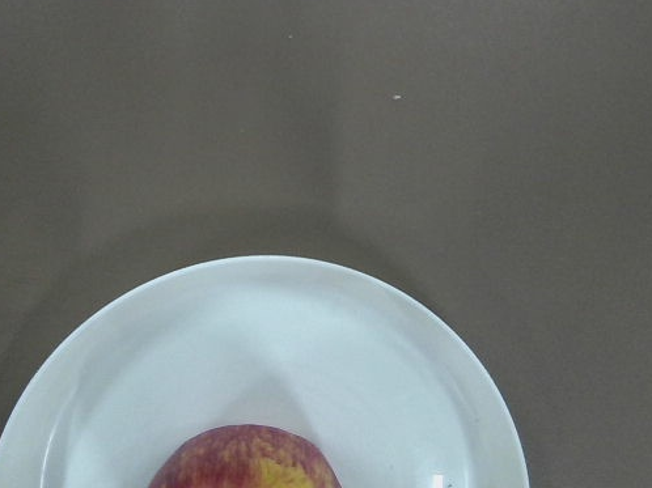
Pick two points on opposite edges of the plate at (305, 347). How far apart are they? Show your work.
Physical span ~ 15.0 cm
Edge pixels: (37, 372), (486, 372)
Span in pixels = 486 - 37 = 449 px
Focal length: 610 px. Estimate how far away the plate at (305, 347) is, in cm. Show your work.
Distance from the camera = focal length * physical span / span in pixels = 610 * 15.0 / 449 = 20.4 cm
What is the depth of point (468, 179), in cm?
22.7
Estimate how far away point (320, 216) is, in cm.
22.4
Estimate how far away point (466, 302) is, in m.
0.227
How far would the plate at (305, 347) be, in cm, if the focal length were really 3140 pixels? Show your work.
Distance from the camera = focal length * physical span / span in pixels = 3140 * 15.0 / 449 = 104.9 cm
